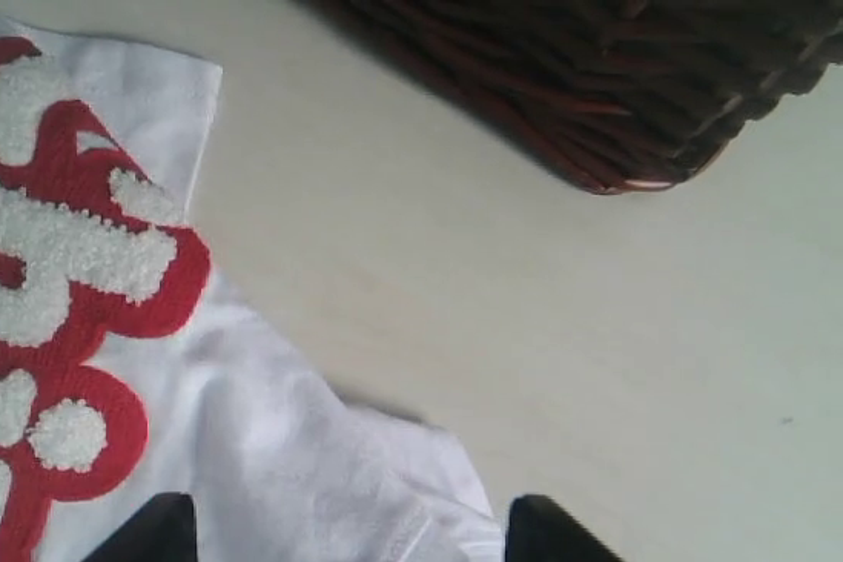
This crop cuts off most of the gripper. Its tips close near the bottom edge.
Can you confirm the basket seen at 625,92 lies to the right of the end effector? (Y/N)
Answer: Y
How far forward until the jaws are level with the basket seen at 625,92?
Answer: 0.121m
